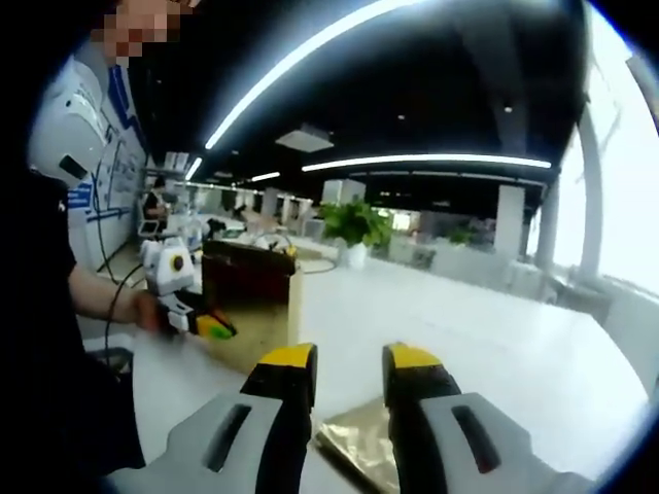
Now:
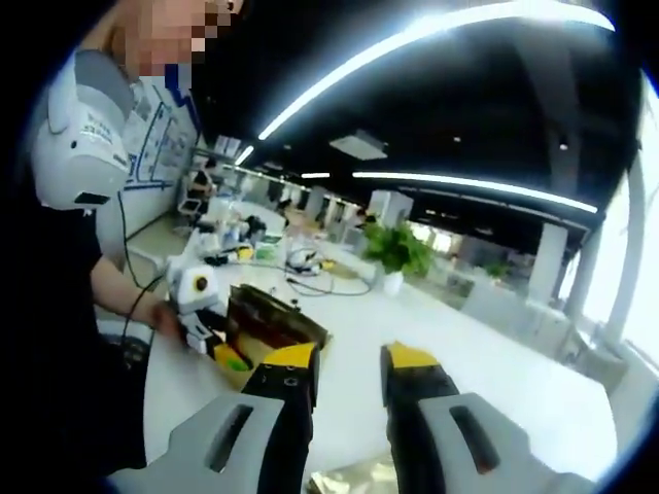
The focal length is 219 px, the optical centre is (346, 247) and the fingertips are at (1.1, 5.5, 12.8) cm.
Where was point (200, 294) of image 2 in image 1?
[177, 274]
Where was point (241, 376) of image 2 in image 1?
[226, 345]
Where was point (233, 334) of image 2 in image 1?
[212, 306]
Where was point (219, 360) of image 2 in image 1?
[202, 332]
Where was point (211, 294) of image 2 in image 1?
[187, 274]
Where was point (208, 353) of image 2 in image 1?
[190, 329]
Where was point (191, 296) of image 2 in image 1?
[169, 276]
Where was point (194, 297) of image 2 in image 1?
[171, 277]
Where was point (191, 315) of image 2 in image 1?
[170, 295]
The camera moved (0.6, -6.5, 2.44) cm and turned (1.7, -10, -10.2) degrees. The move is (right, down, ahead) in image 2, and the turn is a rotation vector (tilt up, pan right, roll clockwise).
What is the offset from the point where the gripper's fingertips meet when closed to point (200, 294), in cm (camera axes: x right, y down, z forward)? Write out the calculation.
Same point in image 1: (177, 274)
Lens distortion: too large to triangulate
Estimated depth ≈ 26.2 cm
Right of the camera ≈ -21.3 cm
Down from the camera ≈ 6.9 cm
From the fingertips = (right, down, depth) − fingertips = (-21.3, 6.9, 26.2) − (1.1, 5.5, 12.8) = (-22.4, 1.4, 13.4) cm
Would closing now pinch that exact spot? no
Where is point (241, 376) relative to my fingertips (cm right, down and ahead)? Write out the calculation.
Same point in image 1: (226, 345)
Lens distortion: too large to triangulate
Estimated depth ≈ 22.6 cm
Right of the camera ≈ -13.7 cm
Down from the camera ≈ 16.9 cm
From the fingertips = (right, down, depth) − fingertips = (-13.7, 16.9, 22.6) − (1.1, 5.5, 12.8) = (-14.8, 11.4, 9.8) cm
Would closing now pinch that exact spot? no
